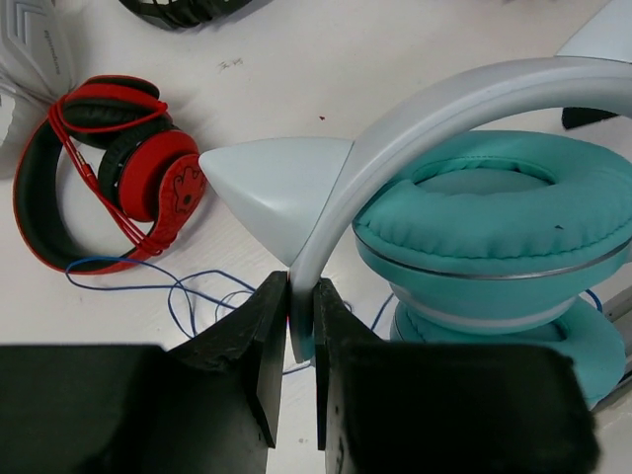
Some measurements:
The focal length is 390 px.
Tell me the distance between the spot at pixel (539, 18) and the spot at pixel (57, 73). [millimetres] 460 mm
What's the distance from my viewpoint to the spot at pixel (44, 394) (millimetres)? 32 mm
Please give distance of the spot at pixel (90, 48) from the spot at pixel (349, 313). [millimetres] 454 mm
please estimate depth for the spot at pixel (539, 18)
[millimetres] 360 mm
